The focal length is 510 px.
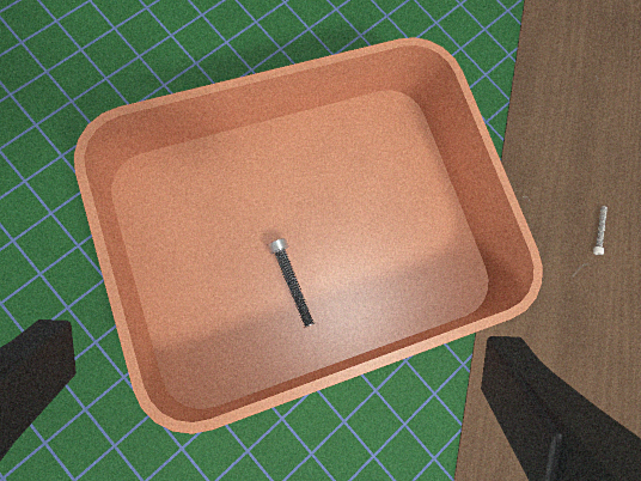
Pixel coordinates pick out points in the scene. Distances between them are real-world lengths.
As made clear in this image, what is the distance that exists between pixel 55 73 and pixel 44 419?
209 millimetres

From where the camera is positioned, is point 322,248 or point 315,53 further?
point 315,53

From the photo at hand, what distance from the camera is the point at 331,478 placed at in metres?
0.296

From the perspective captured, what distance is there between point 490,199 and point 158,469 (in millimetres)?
243

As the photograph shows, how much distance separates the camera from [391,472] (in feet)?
0.989

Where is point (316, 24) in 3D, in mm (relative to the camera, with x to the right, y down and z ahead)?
(-3, -151, 355)

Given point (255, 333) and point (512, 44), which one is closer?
point (255, 333)

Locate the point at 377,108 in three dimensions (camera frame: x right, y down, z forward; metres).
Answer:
(0.038, -0.089, 0.343)

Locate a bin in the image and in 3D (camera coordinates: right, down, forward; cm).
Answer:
[347,209], at (1.7, -2.0, 32.6)

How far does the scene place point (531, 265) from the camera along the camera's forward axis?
280 millimetres

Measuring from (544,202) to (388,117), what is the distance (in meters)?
0.121

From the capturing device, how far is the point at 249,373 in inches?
11.69

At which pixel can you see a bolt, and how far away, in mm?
[291, 278], 302 mm

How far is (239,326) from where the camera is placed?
0.302 m

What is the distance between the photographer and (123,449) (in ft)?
0.931

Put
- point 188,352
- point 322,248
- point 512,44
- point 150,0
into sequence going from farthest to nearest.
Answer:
point 512,44
point 150,0
point 322,248
point 188,352

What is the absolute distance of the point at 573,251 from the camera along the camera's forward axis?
0.345m

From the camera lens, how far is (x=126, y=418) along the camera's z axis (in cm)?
28.7

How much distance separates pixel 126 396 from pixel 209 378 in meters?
0.048
